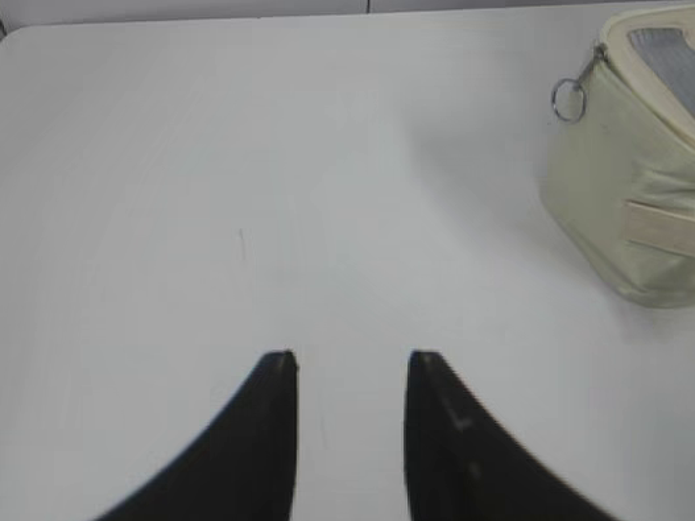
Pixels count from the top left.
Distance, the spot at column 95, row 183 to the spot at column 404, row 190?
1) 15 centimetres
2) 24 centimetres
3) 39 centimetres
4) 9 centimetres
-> 2
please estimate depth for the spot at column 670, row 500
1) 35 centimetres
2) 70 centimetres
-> 1
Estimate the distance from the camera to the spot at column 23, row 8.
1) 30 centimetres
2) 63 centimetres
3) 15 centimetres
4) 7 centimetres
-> 2
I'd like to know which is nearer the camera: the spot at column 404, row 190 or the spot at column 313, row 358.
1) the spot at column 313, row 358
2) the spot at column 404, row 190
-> 1
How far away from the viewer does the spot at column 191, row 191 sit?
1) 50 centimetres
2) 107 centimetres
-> 1
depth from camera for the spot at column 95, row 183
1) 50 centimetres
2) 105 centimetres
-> 1
